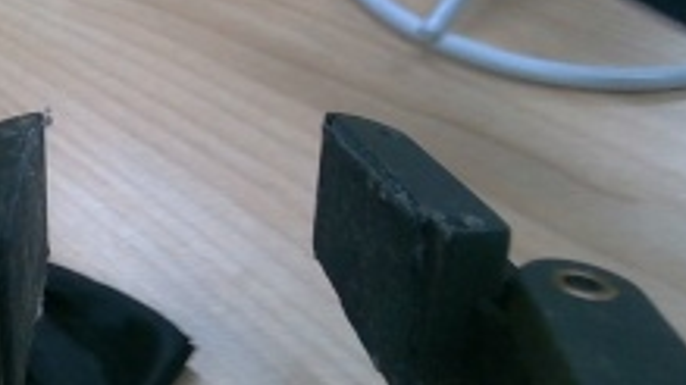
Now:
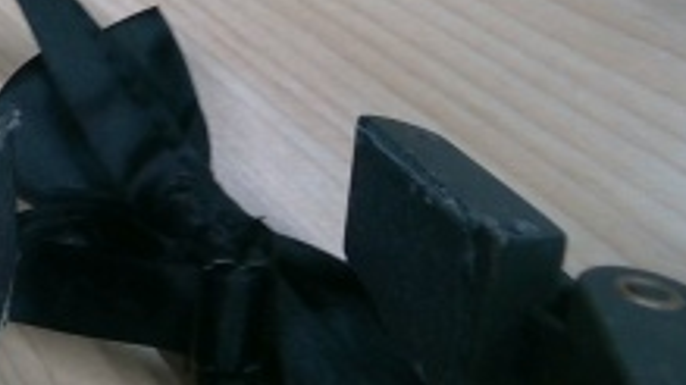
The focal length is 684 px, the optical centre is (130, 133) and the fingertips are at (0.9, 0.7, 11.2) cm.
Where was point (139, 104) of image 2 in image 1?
out of view
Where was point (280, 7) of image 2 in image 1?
[52, 79]
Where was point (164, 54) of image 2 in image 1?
out of view
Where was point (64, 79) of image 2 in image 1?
out of view
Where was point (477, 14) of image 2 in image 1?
[201, 66]
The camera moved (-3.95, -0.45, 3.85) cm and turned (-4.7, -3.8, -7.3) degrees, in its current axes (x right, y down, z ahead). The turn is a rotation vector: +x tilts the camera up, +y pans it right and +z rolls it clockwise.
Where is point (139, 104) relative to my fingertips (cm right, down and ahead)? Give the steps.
In image 1: out of view, so can't triangulate
Depth ≈ 10.9 cm
Right of the camera = (x − centre x) × depth ÷ focal length = (139 − 130) × 10.9 ÷ 684 = 0.1 cm
Down from the camera = (y − centre y) × depth ÷ focal length = (104 − 133) × 10.9 ÷ 684 = -0.5 cm
From the fingertips = (right, down, depth) − fingertips = (0.1, -0.5, 10.9) − (0.9, 0.7, 11.2) = (-0.8, -1.2, -0.3) cm
Would closing now pinch that exact spot? maybe
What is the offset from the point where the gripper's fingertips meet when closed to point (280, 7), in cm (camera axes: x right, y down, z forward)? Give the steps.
In image 1: (52, 79)
Lens distortion: small
Corrected for the turn = (52, 79) rotated by (4.7, 3.8, 7.3) degrees = (108, 16)
Disparity in x = 108 − 280 = -172 px
Pixels from centre = 108 − 130 = -22 px
Depth = (focal length × move right − pixels from centre × move ahead) ÷ disparity = (684 × (-3.95) − (-22) × 3.85) ÷ (-172) = (-2701.8 − (-84.7)) ÷ (-172) = -2617.1 ÷ (-172) = 15.2 cm
Right of the camera = (x − centre x) × depth ÷ focal length = (280 − 130) × 15.2 ÷ 684 = 3.3 cm
Down from the camera = (y − centre y) × depth ÷ focal length = (7 − 133) × 15.2 ÷ 684 = -2.8 cm
From the fingertips = (right, down, depth) − fingertips = (3.3, -2.8, 15.2) − (0.9, 0.7, 11.2) = (2.4, -3.5, 4.0) cm
Would closing now pinch that exact spot? no
